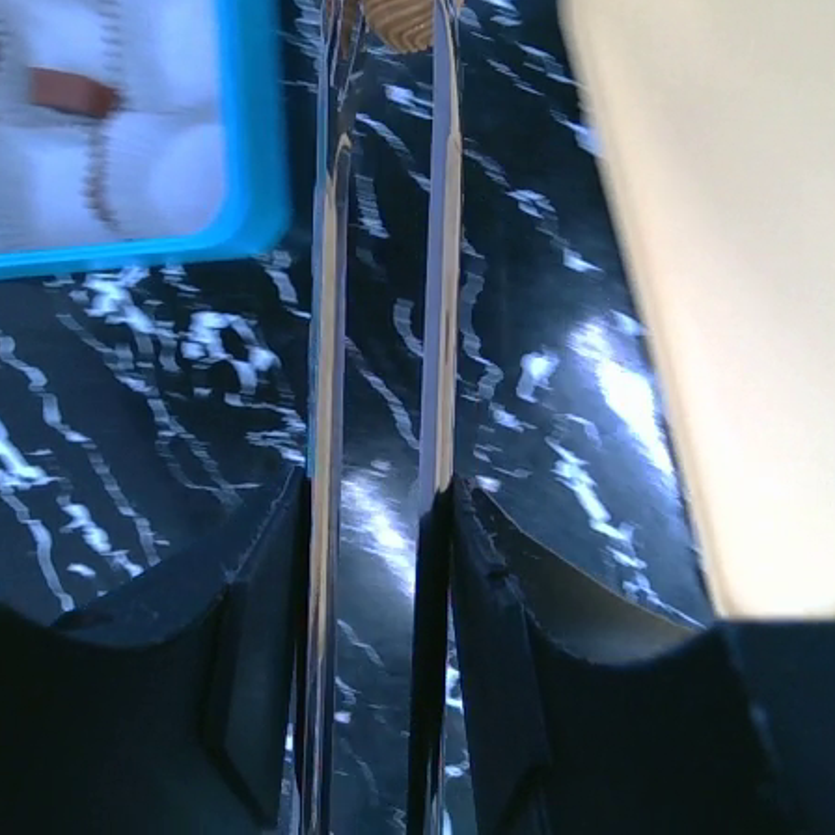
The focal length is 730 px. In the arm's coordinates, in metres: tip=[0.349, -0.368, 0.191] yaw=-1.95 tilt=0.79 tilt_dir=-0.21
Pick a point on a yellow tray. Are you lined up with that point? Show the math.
Yellow tray: pixel (796, 314)
Where the gripper would land if it went straight down: (450, 404)
Error right in the image ≈ 0.139 m
Error up in the image ≈ 0.041 m
Image right, in the arm's axes = (cos(yaw), sin(yaw)) = (cos(-1.95), sin(-1.95)) = (-0.370, -0.929)
Image up, in the arm's axes = (-sin(yaw), cos(yaw)) = (0.929, -0.370)
Move = error right * image right + error up * image up = 0.139 * (-0.370, -0.929) + 0.041 * (0.929, -0.370) = (-0.013, -0.144) m
Target = tip + move = (0.349, -0.368) + (-0.013, -0.144) = (0.336, -0.512) m
Length of the move = sqrt((-0.013)^2 + (-0.144)^2) = 0.145 m
Lined up (within 0.02 m)? 0.145 >= 0.02, so no
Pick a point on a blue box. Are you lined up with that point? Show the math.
Blue box: pixel (256, 125)
Where the gripper would land if it went straight down: (450, 404)
Error right in the image ≈ -0.076 m
Error up in the image ≈ 0.113 m
Image right, in the arm's axes = (cos(yaw), sin(yaw)) = (cos(-1.95), sin(-1.95)) = (-0.370, -0.929)
Image up, in the arm's axes = (-sin(yaw), cos(yaw)) = (0.929, -0.370)
Move = error right * image right + error up * image up = -0.076 * (-0.370, -0.929) + 0.113 * (0.929, -0.370) = (0.133, 0.029) m
Target = tip + move = (0.349, -0.368) + (0.133, 0.029) = (0.482, -0.339) m
Length of the move = sqrt(0.133^2 + 0.029^2) = 0.136 m
Lined up (within 0.02 m)? 0.136 >= 0.02, so no
